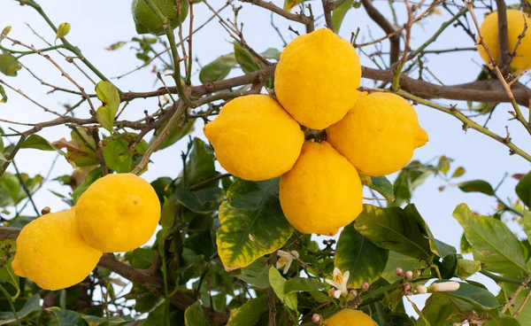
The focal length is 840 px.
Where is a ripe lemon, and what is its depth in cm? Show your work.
Pixel: (378, 134)
Opposite edges: (331, 143), (419, 126)
Size in the image = √((419 - 331)² + (143 - 126)²) = 90 px
Real size ≈ 7.4 cm
Depth = focal length · real size / size in the image = 840 · 7.4 / 90 = 69.1 cm
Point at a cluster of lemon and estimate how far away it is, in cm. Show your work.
Pixel: (317, 107)
Opposite edges: (212, 144), (418, 121)
Size in the image = √((418 - 212)² + (144 - 121)²) = 207 px
Real size ≈ 16.8 cm
Depth = focal length · real size / size in the image = 840 · 16.8 / 207 = 68.2 cm
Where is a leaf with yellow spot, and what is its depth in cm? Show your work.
Pixel: (250, 223)
Opposite edges: (234, 268), (266, 180)
Size in the image = √((266 - 234)² + (268 - 180)²) = 94 px
Real size ≈ 8.5 cm
Depth = focal length · real size / size in the image = 840 · 8.5 / 94 = 76.0 cm
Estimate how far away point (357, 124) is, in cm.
69.5
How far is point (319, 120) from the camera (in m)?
0.685
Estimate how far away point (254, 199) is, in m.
0.785
